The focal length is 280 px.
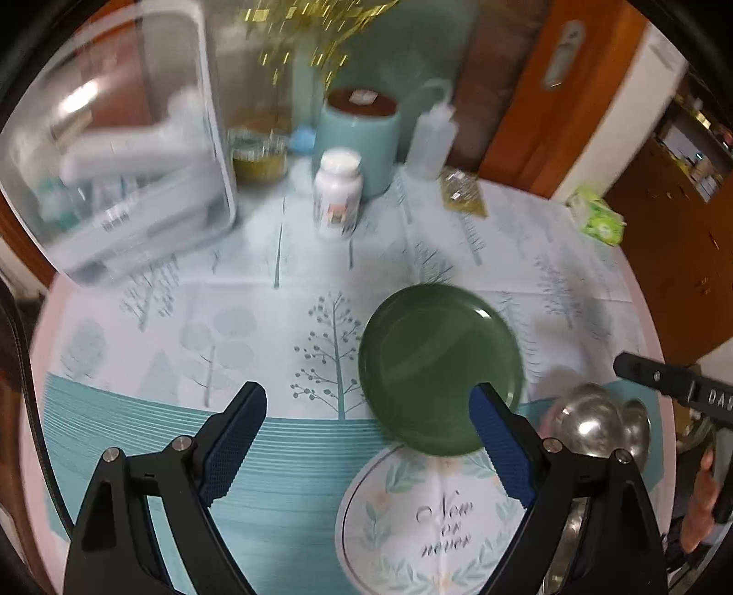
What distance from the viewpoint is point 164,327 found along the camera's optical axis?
0.249 metres

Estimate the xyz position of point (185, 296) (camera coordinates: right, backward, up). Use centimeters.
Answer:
(-20.0, -27.0, 1.6)

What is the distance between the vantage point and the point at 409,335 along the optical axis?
27.3cm

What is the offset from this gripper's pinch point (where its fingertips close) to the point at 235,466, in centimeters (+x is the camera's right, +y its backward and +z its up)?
(-4.1, 5.7, -1.6)

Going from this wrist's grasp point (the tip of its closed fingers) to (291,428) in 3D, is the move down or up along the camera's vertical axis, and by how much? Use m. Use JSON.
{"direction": "down", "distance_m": 0.068}

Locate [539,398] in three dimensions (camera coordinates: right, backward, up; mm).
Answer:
(198, -264, -100)

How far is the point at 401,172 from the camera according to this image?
418 mm

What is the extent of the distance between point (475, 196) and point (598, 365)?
32.5cm

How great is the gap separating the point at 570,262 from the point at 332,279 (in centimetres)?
39.6

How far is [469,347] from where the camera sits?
0.278 m

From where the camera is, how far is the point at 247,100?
34.6 centimetres

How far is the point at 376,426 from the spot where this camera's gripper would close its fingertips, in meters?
0.126

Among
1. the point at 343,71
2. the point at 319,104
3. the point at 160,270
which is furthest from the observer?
the point at 319,104

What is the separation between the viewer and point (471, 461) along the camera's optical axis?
22.8 cm

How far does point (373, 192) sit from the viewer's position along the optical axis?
35.8 centimetres

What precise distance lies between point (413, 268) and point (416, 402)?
154 millimetres

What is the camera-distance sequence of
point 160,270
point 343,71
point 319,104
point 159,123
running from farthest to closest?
point 319,104 > point 343,71 > point 160,270 > point 159,123

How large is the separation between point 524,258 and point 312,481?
39.0cm

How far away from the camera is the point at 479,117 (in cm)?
38.0

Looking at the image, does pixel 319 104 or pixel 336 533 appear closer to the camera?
pixel 336 533

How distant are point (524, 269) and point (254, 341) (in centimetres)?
35.8

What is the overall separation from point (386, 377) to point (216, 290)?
0.661 ft

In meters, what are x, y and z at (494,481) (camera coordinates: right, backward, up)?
(0.126, -0.218, -0.167)

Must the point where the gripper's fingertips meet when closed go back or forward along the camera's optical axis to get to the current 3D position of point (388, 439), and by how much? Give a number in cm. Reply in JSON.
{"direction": "forward", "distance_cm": 10.1}

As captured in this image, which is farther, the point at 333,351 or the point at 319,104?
the point at 319,104

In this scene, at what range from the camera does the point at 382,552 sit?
0.585 feet

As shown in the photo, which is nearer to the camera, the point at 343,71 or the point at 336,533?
the point at 336,533
